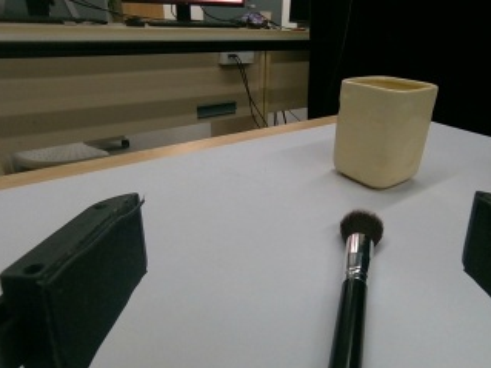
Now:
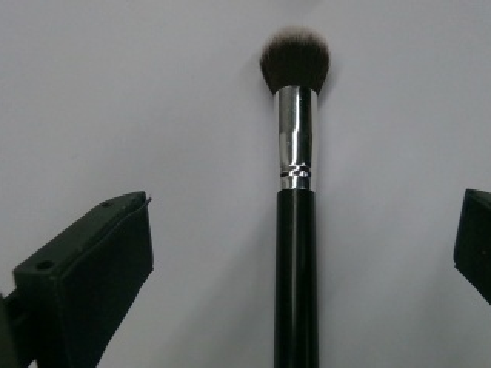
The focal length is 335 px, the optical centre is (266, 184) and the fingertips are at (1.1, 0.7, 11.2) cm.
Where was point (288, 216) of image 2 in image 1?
[347, 291]
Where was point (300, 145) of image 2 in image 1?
[361, 259]
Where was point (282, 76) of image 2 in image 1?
[353, 228]
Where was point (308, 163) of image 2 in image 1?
[365, 269]
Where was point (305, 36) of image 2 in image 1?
[370, 213]
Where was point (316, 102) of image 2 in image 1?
[373, 248]
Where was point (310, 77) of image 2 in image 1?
[371, 232]
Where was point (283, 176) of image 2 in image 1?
[348, 271]
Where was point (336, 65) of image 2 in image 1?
[388, 238]
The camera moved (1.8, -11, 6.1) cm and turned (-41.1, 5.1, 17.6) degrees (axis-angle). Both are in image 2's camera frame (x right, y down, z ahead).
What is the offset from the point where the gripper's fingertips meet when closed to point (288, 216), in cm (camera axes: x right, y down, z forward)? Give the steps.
In image 1: (347, 291)
Lens distortion: small
With the camera's turn undone = (347, 291) rotated by (41.1, -5.1, -17.6) degrees = (309, 16)
Shift in y = 16 - 216 = -200 px
Pixels from centre = 16 - 184 = -168 px
Depth = (focal length * move down - pixels from centre * move ahead) / shift = (335 * (-11) - (-168) * 6.1) / (-200) = (-3685 - (-1024.8)) / (-200) = -2660.2 / (-200) = 13.3 cm
Right of the camera = (x - centre x) * depth / focal length = (288 - 266) * 13.3 / 335 = 0.9 cm
Down from the camera = (y - centre y) * depth / focal length = (216 - 184) * 13.3 / 335 = 1.3 cm
From the fingertips = (right, down, depth) - fingertips = (0.9, 1.3, 13.3) - (1.1, 0.7, 11.2) = (-0.2, 0.6, 2.1) cm
Between the fingers? no
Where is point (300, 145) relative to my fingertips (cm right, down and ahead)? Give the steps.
In image 1: (361, 259)
Lens distortion: small
With the camera's turn undone = (361, 259) rotated by (41.1, -5.1, -17.6) degrees = (319, -26)
Shift in y = -26 - 145 = -171 px
Pixels from centre = -26 - 184 = -210 px
Depth = (focal length * move down - pixels from centre * move ahead) / shift = (335 * (-11) - (-210) * 6.1) / (-171) = (-3685 - (-1281)) / (-171) = -2404 / (-171) = 14.1 cm
Right of the camera = (x - centre x) * depth / focal length = (300 - 266) * 14.1 / 335 = 1.4 cm
Down from the camera = (y - centre y) * depth / focal length = (145 - 184) * 14.1 / 335 = -1.6 cm
From the fingertips = (right, down, depth) - fingertips = (1.4, -1.6, 14.1) - (1.1, 0.7, 11.2) = (0.3, -2.3, 2.9) cm
Between the fingers? no
